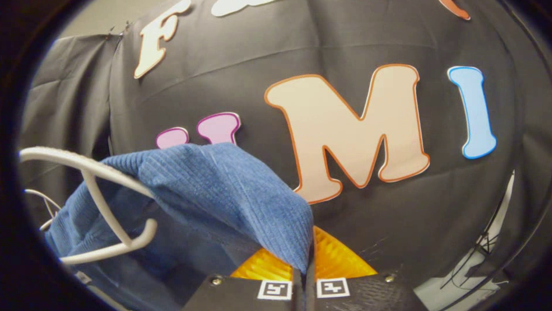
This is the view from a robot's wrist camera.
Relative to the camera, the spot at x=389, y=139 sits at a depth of 13.3 inches.
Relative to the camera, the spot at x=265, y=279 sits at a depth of 3.0 inches.
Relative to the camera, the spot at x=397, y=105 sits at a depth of 12.7 inches.
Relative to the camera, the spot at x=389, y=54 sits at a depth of 12.0 inches.
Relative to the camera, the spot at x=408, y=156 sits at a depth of 13.2 inches.
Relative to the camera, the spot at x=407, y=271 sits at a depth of 15.1 inches.
